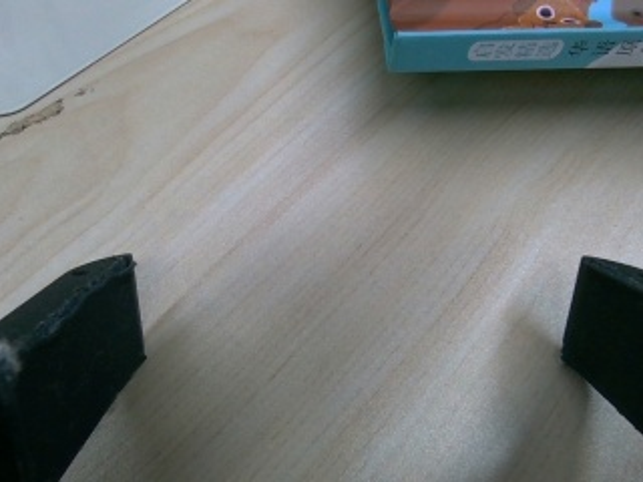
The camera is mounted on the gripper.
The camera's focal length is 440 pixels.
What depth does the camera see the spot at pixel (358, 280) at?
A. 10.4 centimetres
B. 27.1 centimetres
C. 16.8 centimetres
A

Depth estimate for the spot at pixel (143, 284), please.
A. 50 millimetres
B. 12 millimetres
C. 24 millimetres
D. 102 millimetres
D

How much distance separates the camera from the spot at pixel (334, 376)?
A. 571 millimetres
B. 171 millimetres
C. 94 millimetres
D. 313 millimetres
C

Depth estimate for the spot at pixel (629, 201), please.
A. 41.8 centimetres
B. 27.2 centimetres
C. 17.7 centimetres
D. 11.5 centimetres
D

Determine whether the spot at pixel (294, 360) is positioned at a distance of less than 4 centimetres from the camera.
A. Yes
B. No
B

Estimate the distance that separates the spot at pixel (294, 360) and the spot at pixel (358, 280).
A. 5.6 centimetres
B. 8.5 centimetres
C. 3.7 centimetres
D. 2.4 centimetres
D

